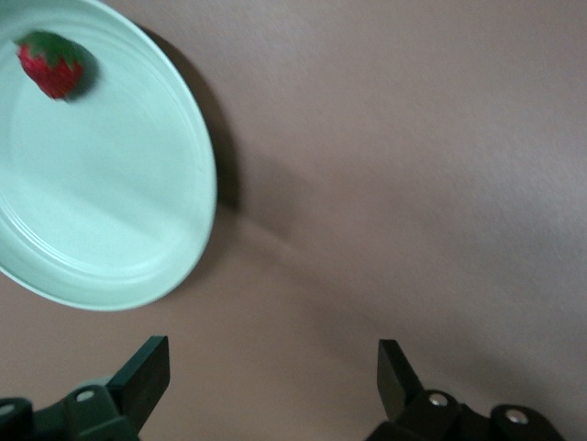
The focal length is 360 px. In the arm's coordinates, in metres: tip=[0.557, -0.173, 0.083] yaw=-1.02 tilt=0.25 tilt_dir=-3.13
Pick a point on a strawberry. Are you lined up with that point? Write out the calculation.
Strawberry: pixel (49, 59)
Spot straight below the gripper: (297, 276)
Offset right in the image ≈ -0.133 m
Offset up in the image ≈ 0.139 m
Image right, in the arm's axes = (cos(yaw), sin(yaw)) = (cos(-1.02), sin(-1.02)) = (0.523, -0.852)
Image up, in the arm's axes = (-sin(yaw), cos(yaw)) = (0.852, 0.523)
Move = offset right × image right + offset up × image up = -0.133 × (0.523, -0.852) + 0.139 × (0.852, 0.523) = (0.049, 0.186) m
Goal = tip + move = (0.557, -0.173) + (0.049, 0.186) = (0.606, 0.013) m
Length of the move = √(0.049² + 0.186²) = 0.192 m
Lined up (within 0.02 m)? 0.192 ≥ 0.02, so no
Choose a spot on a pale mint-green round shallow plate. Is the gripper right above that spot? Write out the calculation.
Pale mint-green round shallow plate: pixel (108, 172)
Spot straight below the gripper: (297, 276)
Offset right in the image ≈ -0.127 m
Offset up in the image ≈ 0.073 m
Image right, in the arm's axes = (cos(yaw), sin(yaw)) = (cos(-1.02), sin(-1.02)) = (0.523, -0.852)
Image up, in the arm's axes = (-sin(yaw), cos(yaw)) = (0.852, 0.523)
Move = offset right × image right + offset up × image up = -0.127 × (0.523, -0.852) + 0.073 × (0.852, 0.523) = (-0.004, 0.146) m
Goal = tip + move = (0.557, -0.173) + (-0.004, 0.146) = (0.553, -0.027) m
Length of the move = √((-0.004)² + 0.146²) = 0.146 m
Lined up (within 0.02 m)? 0.146 ≥ 0.02, so no
